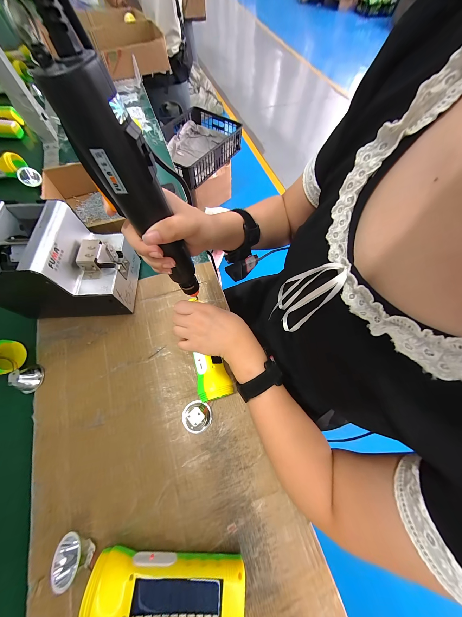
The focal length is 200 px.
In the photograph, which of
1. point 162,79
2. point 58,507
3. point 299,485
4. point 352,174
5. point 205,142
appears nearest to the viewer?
point 352,174

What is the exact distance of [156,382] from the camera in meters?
0.325

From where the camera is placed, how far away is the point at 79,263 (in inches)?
11.59

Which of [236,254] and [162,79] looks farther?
[162,79]

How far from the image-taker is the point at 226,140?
3.789 feet

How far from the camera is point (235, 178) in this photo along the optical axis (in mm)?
1438

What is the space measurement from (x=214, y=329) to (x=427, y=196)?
0.244 m

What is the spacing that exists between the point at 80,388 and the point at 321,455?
36.1 cm

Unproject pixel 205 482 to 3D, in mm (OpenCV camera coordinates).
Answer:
(-35, 241, 275)

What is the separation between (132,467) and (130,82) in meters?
1.127

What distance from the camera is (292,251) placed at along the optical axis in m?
0.278

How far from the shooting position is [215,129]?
1313 mm

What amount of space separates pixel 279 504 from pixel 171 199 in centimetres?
40.1

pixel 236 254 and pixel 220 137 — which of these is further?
pixel 220 137

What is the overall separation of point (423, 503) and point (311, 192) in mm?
345

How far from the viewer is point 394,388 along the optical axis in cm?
15.5

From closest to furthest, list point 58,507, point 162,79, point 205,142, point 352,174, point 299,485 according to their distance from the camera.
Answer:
point 352,174 < point 299,485 < point 58,507 < point 162,79 < point 205,142

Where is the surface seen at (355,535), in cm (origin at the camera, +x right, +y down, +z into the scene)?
(12.5, 22.8, 19.9)

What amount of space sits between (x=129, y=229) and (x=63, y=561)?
0.381 m

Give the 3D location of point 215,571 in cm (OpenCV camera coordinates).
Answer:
(-1.7, 29.1, 21.9)

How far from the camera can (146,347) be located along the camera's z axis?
1.138 feet

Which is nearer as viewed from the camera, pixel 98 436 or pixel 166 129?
pixel 98 436

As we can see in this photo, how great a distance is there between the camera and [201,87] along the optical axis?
5.778ft
